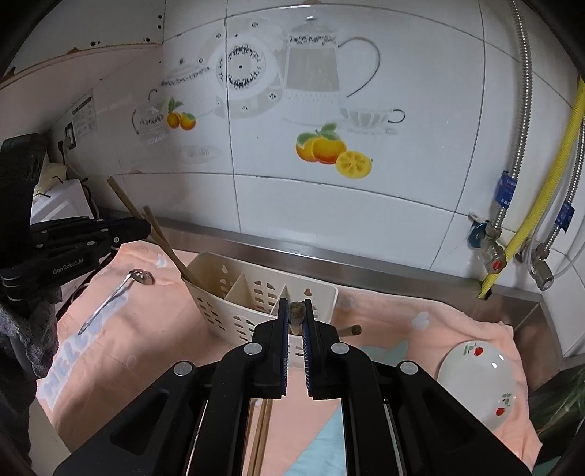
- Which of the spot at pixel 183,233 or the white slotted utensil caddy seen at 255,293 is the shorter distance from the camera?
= white slotted utensil caddy seen at 255,293
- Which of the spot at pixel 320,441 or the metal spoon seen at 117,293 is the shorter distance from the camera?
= spot at pixel 320,441
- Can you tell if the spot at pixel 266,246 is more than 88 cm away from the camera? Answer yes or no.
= No.
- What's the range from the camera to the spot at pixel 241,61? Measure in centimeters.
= 21.2
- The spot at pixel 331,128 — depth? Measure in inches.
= 9.6
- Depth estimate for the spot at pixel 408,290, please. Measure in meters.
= 0.326
